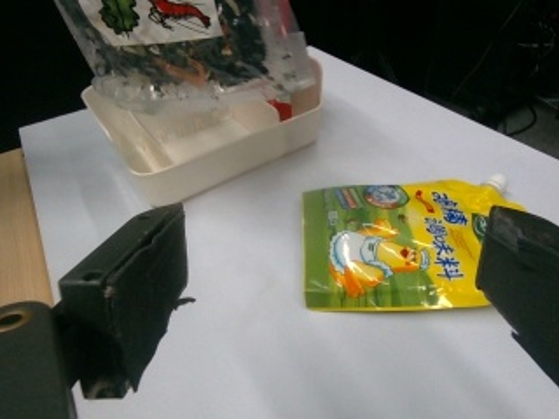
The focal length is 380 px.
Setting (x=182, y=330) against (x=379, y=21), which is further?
(x=379, y=21)

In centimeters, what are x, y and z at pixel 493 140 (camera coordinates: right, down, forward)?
(25.3, -8.2, 43.7)

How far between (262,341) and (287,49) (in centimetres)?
20.0

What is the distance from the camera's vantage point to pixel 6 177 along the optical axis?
49.7cm

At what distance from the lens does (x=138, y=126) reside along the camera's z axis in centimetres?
44.1

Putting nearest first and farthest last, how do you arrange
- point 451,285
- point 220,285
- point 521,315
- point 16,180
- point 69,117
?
point 521,315 → point 451,285 → point 220,285 → point 16,180 → point 69,117

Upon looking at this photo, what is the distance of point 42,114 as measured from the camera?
127.3 cm

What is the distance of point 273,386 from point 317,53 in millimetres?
592

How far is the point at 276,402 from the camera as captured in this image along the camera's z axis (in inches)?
9.52

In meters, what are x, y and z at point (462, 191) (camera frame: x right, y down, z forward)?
(0.175, -0.018, 0.356)

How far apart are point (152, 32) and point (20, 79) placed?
1205 mm

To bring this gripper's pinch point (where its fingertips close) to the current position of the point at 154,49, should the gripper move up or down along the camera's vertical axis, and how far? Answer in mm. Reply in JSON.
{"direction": "up", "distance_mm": 114}

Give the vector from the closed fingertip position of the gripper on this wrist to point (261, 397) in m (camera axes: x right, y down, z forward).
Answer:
(-0.025, 0.115, 0.133)

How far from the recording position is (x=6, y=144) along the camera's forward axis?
1279 millimetres

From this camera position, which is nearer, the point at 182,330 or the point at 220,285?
the point at 182,330

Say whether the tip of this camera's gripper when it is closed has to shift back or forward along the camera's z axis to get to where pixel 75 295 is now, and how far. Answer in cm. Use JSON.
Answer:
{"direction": "back", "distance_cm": 5.0}

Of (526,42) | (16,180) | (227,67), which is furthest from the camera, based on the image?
(526,42)

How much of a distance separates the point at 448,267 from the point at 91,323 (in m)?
0.279

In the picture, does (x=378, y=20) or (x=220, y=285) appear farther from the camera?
(x=378, y=20)

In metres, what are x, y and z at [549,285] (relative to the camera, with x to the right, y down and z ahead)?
(0.050, 0.014, 0.068)

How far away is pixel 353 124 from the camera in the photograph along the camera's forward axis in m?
0.489

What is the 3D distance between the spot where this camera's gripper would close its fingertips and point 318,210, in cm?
23.1

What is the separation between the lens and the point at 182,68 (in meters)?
0.263

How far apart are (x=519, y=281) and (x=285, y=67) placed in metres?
0.204

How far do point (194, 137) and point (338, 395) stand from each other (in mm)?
359

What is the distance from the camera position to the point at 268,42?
23.5cm

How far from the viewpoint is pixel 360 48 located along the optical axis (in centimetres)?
159.6
